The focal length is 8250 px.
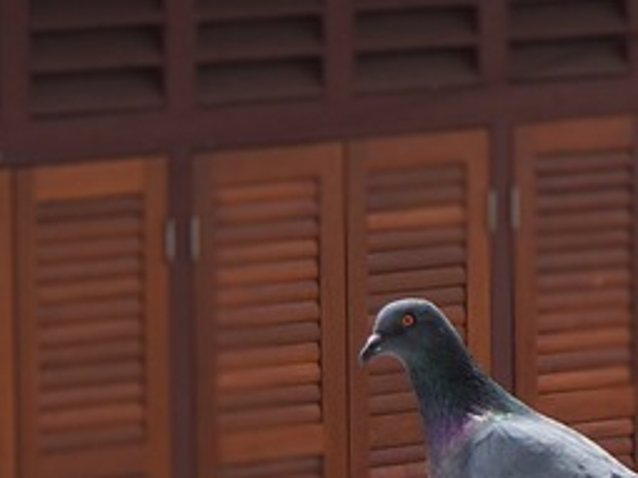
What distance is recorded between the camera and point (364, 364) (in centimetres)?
762

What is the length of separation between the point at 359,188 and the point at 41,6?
0.86 meters

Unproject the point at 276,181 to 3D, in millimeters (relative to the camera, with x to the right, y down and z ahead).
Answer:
(-100, -136, 19492)

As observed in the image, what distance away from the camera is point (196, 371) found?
19960 mm

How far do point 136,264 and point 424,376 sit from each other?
12.5 meters

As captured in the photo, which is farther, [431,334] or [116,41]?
[116,41]

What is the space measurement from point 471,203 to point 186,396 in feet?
3.02

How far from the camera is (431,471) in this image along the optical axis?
24.5 ft

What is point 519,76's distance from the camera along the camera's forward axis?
20.5 meters

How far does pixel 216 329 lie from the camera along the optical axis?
64.7 feet

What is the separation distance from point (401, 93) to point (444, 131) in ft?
0.48

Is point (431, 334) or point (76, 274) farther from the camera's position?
point (76, 274)

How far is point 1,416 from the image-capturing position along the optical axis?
19703mm

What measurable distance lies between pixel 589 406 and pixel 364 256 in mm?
601

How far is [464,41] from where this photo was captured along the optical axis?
20440mm

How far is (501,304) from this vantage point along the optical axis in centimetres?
909

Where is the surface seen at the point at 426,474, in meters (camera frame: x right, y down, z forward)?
(0.10, 0.22, 7.61)

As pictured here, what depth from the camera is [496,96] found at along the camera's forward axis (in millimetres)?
20437

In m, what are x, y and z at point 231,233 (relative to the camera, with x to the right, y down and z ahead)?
(-0.21, -0.01, 19.49)

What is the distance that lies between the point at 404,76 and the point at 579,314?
120 inches

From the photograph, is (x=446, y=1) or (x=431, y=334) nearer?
(x=431, y=334)
